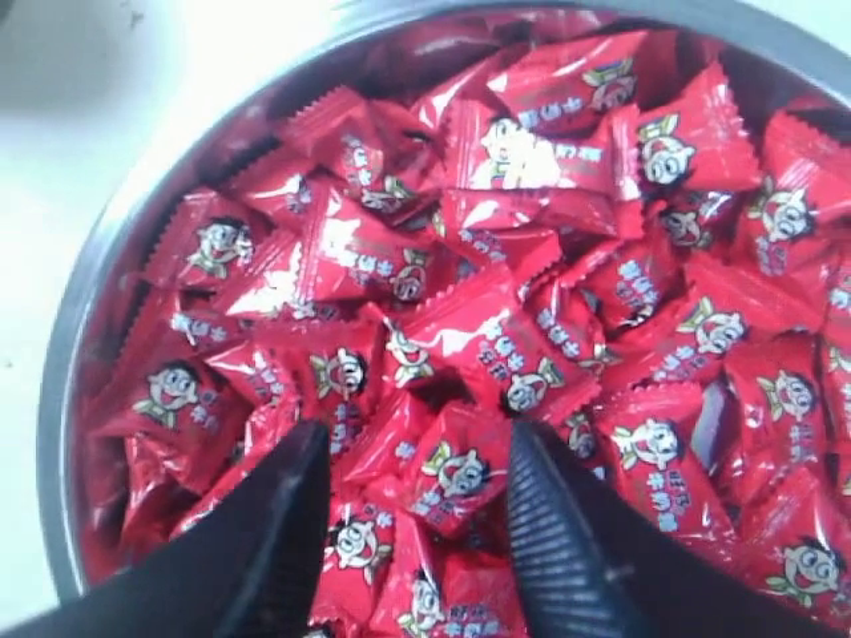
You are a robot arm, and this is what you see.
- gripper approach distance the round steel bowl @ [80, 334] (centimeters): 4.5
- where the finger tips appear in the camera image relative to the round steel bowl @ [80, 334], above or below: below
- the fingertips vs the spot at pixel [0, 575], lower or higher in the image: higher
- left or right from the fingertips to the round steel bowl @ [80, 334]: left
